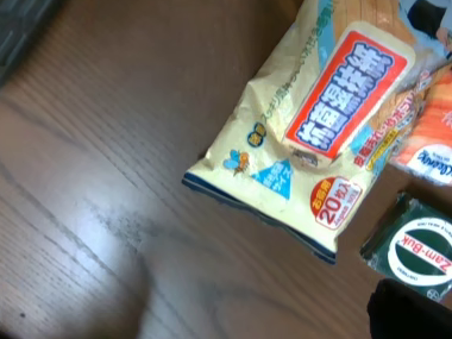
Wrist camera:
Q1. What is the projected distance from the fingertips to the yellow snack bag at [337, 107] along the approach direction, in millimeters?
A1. 187

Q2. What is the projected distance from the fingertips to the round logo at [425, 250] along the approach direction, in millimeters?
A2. 161

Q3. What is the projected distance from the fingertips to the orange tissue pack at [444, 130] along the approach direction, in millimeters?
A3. 181

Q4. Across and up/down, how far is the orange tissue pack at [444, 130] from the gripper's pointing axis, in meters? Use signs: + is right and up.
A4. (0.186, -0.023)

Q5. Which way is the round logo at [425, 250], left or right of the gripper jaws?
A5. right

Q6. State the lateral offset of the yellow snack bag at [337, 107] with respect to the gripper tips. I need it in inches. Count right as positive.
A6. 4.3

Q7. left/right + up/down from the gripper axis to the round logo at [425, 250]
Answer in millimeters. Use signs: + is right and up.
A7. (186, -112)

